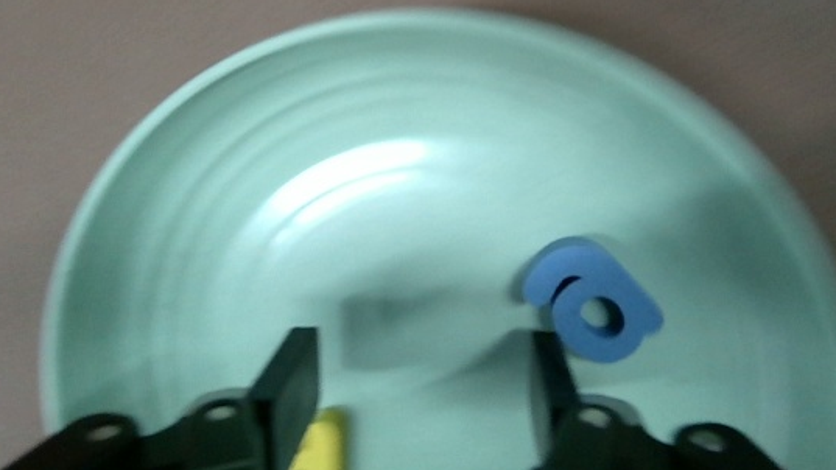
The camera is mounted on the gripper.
Q: Looking from the yellow letter at (319,464) in the image, is the pale green plate at (427,97) up or down?
A: up
Q: Could you check whether the yellow letter at (319,464) is right or left of the gripper in this image?
A: left
